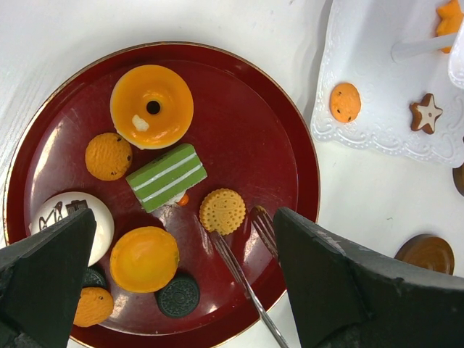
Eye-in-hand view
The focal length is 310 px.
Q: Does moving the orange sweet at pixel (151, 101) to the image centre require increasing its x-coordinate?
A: yes
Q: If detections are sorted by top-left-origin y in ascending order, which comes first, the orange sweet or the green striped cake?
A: the orange sweet
